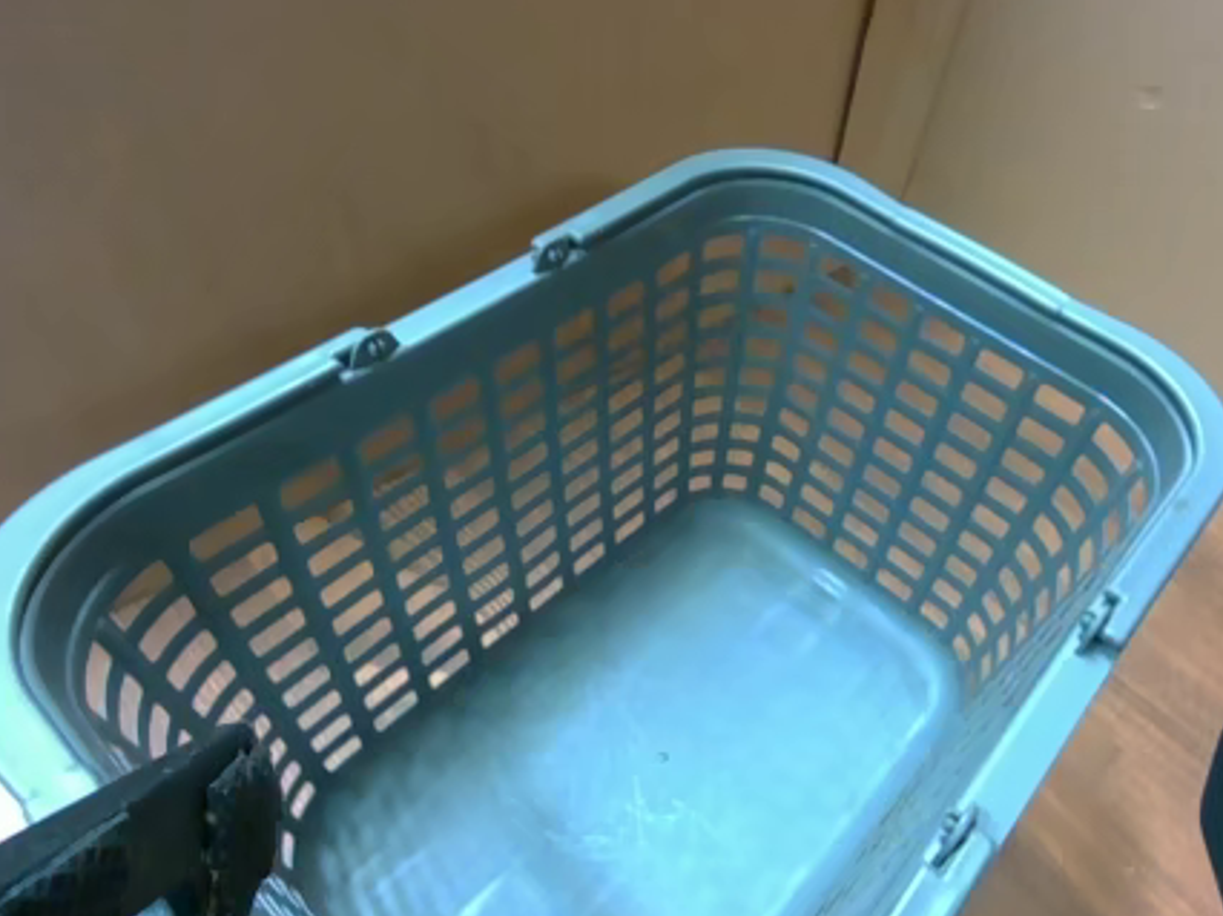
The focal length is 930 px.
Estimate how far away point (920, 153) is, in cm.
89.3
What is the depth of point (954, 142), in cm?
86.0
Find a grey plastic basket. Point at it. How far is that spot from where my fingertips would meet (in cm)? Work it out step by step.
Where the fingertips would meet: pixel (733, 774), depth ≈ 9.5 cm
Grey plastic basket: pixel (655, 567), depth ≈ 61.6 cm
Ahead = object depth − fingertip depth = 61.6 − 9.5 = 52.1 cm
Right of the fingertips ≈ -5.6 cm
Down from the fingertips ≈ 4.7 cm
Straight-line distance = √(ahead² + right² + down²) = √(52.1² + (-5.6)² + 4.7²) = 52.6 cm
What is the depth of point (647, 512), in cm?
61.5
